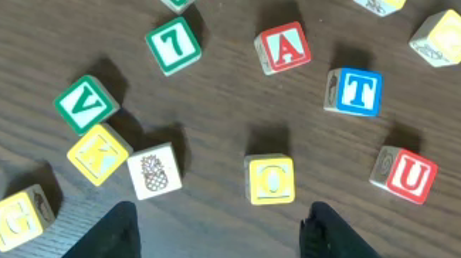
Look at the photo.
Operator: Judging by the image, how wide do you think the yellow-faced cube at (268, 177) is?
Robot: about 3.3cm
Operator: How far should the jaws open to grab the yellow cube at (98, 152)?
Robot: about 3.4cm
Operator: How far back from the lens is the yellow cube at (98, 152)?
Robot: about 30.5cm
Operator: Could you tell me how far apart the yellow cube at (98, 152) and the yellow-faced cube at (268, 177) really are?
Robot: about 11.5cm
Operator: Tell me the distance from the viewpoint to the yellow-faced cube at (268, 177).
Robot: about 31.2cm
